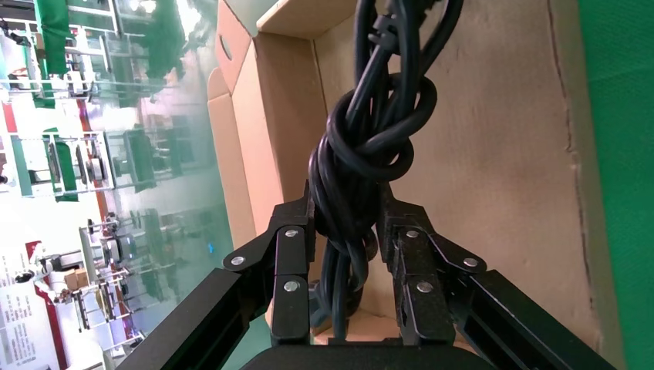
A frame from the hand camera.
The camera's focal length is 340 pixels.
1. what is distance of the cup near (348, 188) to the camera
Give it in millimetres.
no cup visible
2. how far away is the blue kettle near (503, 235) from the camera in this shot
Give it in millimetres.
not visible
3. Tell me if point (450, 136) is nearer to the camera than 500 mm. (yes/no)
yes
